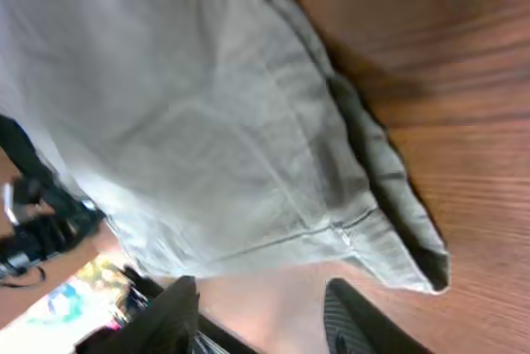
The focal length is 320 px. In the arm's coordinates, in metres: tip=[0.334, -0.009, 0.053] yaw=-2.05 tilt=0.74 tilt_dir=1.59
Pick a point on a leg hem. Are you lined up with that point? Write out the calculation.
Leg hem: at (392, 197)
Where the gripper would land if lowered vertically: (355, 179)
Error right in the image ≈ 0.015 m
Error up in the image ≈ -0.003 m
Image right, in the arm's axes = (cos(yaw), sin(yaw)) = (cos(-2.05), sin(-2.05)) = (-0.461, -0.887)
Image up, in the arm's axes = (-sin(yaw), cos(yaw)) = (0.887, -0.461)
Move = error right × image right + error up × image up = 0.015 × (-0.461, -0.887) + (-0.003) × (0.887, -0.461) = (-0.010, -0.012) m
New position = tip + move = (0.334, -0.009) + (-0.010, -0.012) = (0.324, -0.021) m
Distance to move = √((-0.010)² + (-0.012)²) = 0.016 m
Lined up (within 0.02 m)? 0.016 < 0.02, so yes
